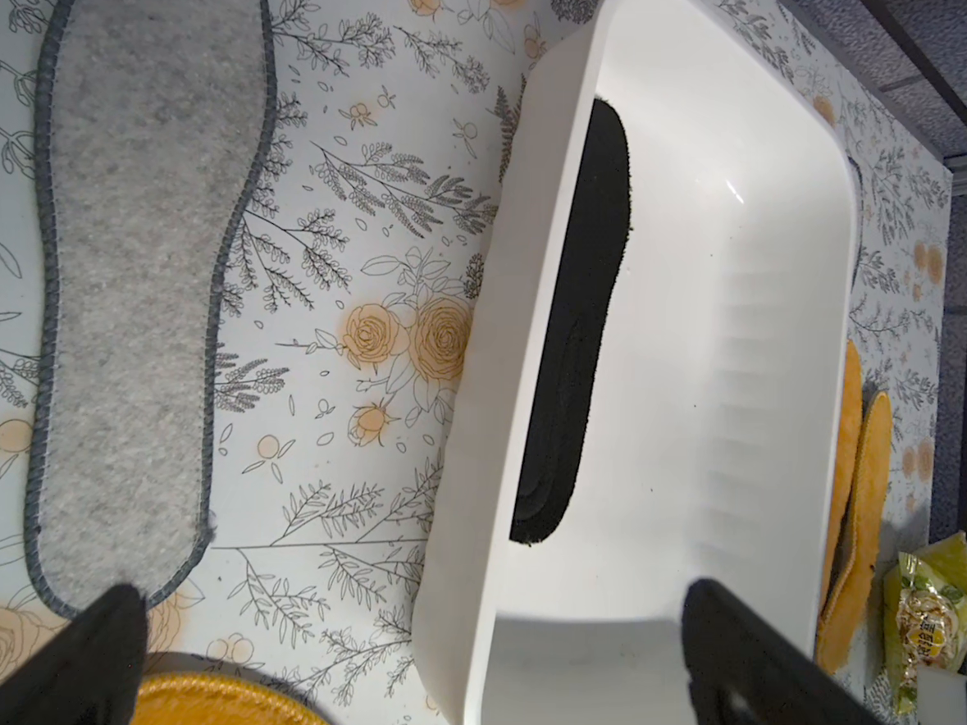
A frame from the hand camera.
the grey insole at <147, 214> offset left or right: 10 centimeters left
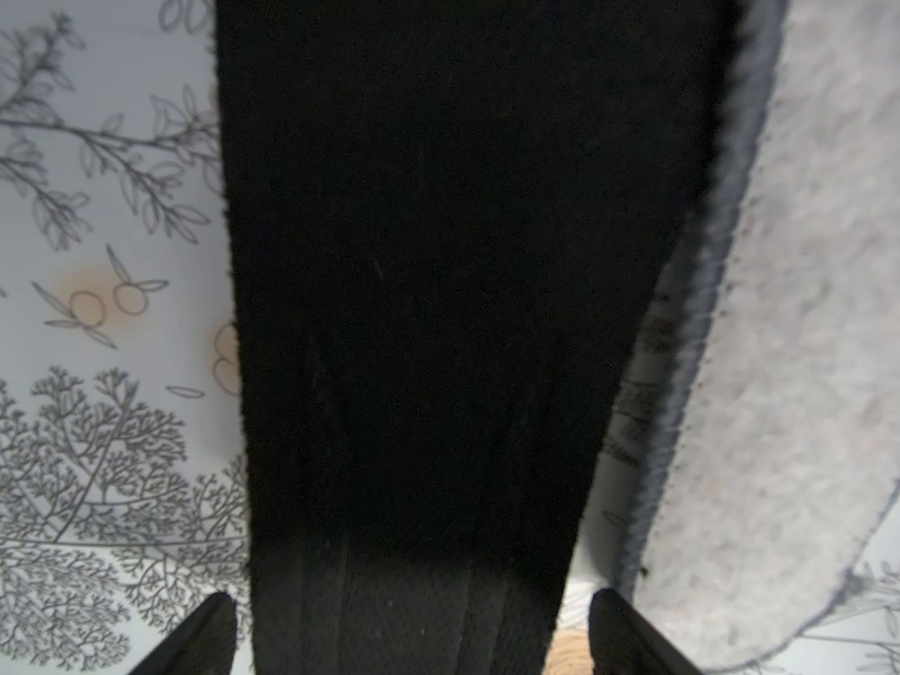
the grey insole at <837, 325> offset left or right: 7 centimeters right
